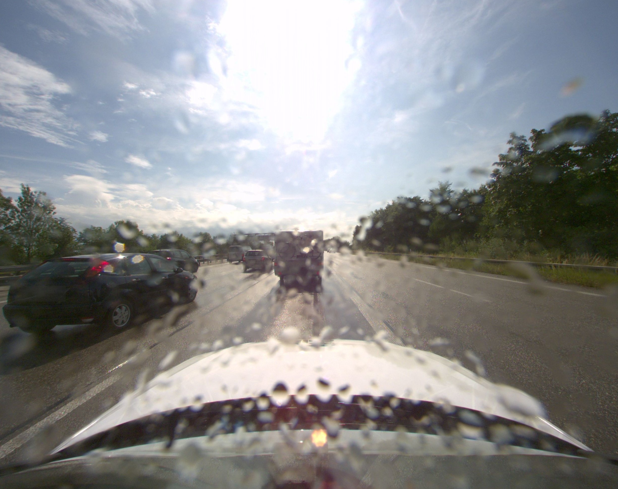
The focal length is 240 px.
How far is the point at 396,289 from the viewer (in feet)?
28.6

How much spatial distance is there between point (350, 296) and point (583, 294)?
7071mm

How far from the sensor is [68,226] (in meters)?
47.0

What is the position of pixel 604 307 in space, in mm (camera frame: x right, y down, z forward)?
(7298, 1520, 5916)

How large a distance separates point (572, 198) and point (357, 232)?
6378cm

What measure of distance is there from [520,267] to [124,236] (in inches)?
2319

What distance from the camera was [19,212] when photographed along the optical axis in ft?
101

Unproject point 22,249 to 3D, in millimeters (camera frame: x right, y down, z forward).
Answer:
(-35104, 658, 30139)

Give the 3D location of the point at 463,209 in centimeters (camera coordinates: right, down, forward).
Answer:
(1938, -435, 3023)

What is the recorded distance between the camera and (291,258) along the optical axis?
10224 millimetres

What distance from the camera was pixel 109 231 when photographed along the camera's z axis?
48415 millimetres

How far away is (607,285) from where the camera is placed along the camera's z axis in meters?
8.31

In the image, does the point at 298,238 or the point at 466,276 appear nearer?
the point at 298,238

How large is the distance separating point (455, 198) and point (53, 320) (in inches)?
1380

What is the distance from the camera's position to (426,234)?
107 ft

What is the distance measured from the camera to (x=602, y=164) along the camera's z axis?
12.9 metres

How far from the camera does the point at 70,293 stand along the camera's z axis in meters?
3.82

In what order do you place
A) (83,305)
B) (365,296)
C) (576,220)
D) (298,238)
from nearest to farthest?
(83,305) → (365,296) → (298,238) → (576,220)

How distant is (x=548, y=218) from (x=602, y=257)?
3.42 metres

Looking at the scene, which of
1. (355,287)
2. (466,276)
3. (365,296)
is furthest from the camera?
(466,276)

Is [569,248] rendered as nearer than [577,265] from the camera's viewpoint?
No

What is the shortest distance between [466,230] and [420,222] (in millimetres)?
5490

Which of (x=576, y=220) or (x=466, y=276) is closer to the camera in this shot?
(x=466, y=276)
